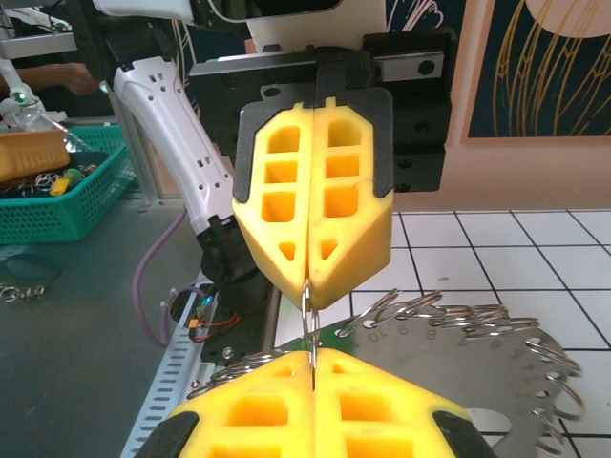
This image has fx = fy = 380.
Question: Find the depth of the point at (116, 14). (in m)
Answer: About 0.356m from the camera.

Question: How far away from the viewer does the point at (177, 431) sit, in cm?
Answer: Somewhere near 5.9cm.

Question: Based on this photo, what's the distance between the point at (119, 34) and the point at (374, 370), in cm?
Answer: About 43.1cm, straight-line.

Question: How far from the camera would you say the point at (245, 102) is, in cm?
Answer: 15.0cm from the camera.

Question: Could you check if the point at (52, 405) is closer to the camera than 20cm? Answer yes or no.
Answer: no

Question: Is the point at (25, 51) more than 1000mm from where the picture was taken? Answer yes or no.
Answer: no

